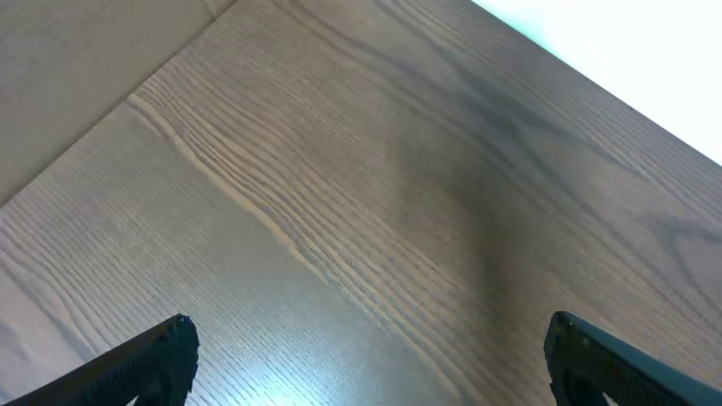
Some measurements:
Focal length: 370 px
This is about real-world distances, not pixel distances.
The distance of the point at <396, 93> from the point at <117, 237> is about 32.4 centimeters.
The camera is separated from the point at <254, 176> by 37.9 centimeters.
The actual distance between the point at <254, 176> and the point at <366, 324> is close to 18.5 centimeters.
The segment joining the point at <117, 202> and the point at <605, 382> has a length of 42.4 centimeters.
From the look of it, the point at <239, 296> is 34.6 centimeters from the camera.
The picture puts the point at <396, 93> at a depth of 40.5 centimeters.
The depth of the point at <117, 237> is 36.1 centimeters.
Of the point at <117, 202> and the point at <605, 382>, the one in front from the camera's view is the point at <605, 382>.
